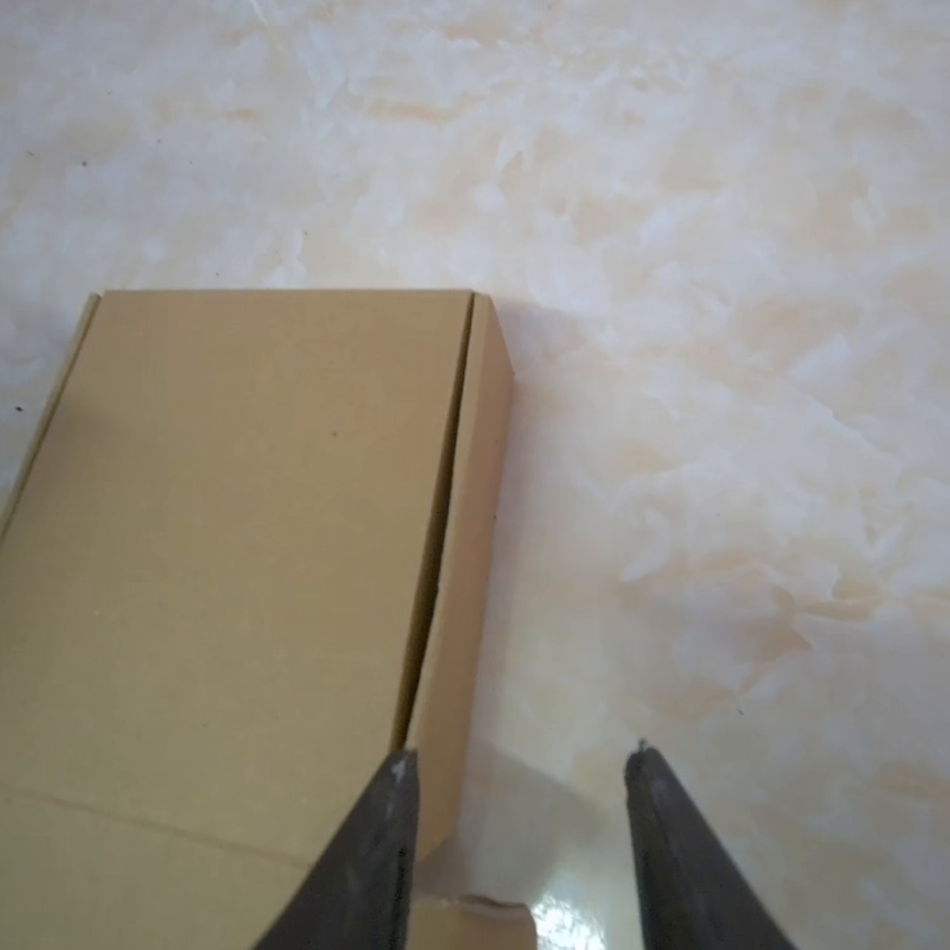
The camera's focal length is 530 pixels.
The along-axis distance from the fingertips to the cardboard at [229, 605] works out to 5.5 centimetres.
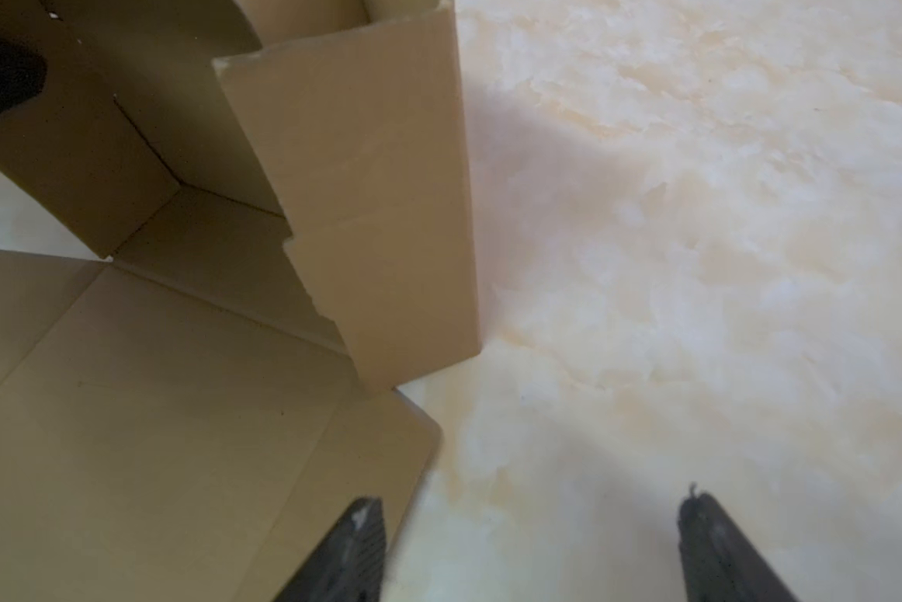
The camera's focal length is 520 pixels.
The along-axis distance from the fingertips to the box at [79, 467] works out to 8.2 centimetres.
